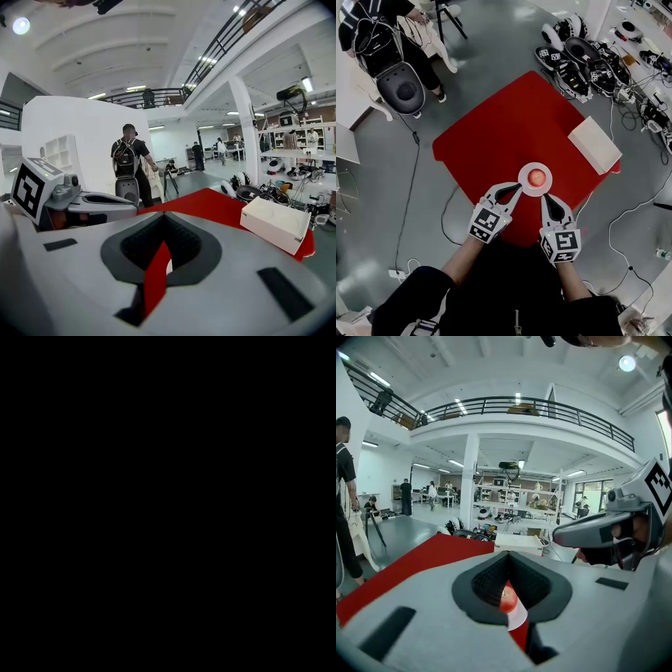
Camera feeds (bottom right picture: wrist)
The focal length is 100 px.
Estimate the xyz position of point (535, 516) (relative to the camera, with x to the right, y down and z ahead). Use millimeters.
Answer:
(1015, 399, 3120)

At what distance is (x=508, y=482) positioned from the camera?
2.410 m

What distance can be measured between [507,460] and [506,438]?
2.432 m

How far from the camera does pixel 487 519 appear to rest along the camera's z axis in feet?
7.947

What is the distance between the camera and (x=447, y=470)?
215.45 inches

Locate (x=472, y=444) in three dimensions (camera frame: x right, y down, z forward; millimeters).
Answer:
(-746, -1375, 2037)

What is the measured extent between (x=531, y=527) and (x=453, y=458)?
5024mm

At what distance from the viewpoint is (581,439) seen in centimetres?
171.5

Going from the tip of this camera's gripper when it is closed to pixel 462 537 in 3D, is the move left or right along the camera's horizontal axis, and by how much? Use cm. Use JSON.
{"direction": "left", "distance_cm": 83.8}

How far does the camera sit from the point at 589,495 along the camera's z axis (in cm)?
472.7

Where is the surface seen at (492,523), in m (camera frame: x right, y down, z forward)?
(-0.270, 0.471, 2.288)

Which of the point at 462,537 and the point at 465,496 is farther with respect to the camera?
the point at 465,496

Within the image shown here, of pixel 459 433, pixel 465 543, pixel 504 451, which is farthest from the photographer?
pixel 504 451

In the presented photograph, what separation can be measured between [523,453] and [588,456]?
234.0 cm

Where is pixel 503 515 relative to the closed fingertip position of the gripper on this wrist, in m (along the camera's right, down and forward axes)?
(-0.020, 0.221, 2.213)

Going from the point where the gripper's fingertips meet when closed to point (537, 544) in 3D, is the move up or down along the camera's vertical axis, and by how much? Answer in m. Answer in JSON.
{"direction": "down", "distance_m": 0.164}

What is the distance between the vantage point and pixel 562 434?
1.759 m

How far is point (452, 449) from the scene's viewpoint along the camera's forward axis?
11.245 feet

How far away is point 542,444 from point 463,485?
7.753 feet

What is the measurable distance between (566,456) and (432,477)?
699.5 centimetres

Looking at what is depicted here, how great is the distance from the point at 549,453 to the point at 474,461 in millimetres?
2610

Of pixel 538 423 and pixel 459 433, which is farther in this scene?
pixel 459 433

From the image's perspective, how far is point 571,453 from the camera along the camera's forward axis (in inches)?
108.04

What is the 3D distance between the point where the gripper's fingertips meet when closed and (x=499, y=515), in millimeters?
2238

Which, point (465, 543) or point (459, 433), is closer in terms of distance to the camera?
point (465, 543)

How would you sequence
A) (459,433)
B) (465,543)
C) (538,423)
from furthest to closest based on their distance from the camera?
(459,433), (538,423), (465,543)

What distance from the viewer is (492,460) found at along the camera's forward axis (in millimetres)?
4896
